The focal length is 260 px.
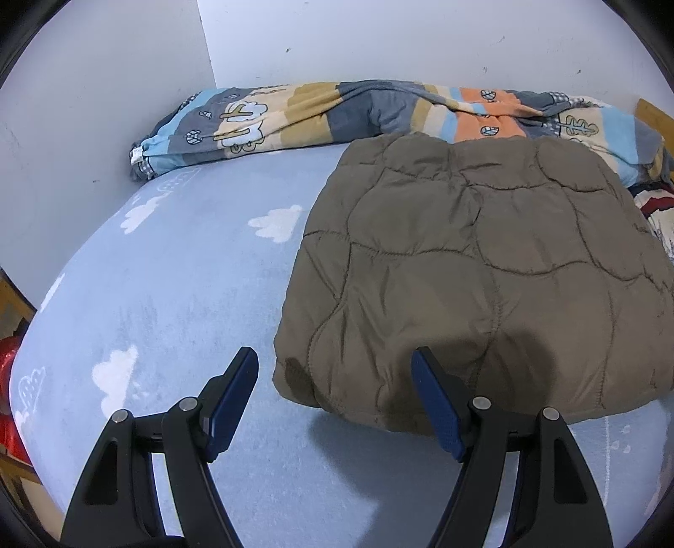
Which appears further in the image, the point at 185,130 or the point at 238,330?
the point at 185,130

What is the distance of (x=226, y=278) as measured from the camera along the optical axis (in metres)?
0.277

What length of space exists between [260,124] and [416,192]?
0.475 metres

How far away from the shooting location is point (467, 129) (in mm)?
400

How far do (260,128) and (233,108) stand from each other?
0.480ft

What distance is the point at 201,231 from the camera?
351 millimetres

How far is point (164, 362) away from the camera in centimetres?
21.2

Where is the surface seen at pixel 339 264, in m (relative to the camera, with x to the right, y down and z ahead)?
(0.002, -0.011, 0.168)

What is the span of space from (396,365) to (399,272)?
5.6cm

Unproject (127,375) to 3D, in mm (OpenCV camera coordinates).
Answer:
(-231, 105, 203)

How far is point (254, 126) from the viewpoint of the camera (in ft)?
1.614

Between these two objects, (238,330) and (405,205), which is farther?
(238,330)

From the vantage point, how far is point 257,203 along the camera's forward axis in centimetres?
38.1

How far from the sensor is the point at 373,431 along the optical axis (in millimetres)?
163

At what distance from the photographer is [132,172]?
0.550 metres

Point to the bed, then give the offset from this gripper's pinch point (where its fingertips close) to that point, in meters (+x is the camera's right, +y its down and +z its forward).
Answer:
(176, 269), offset (-0.213, -0.051, 0.170)

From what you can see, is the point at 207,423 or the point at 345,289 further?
the point at 345,289

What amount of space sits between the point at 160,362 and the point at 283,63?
105.6 cm
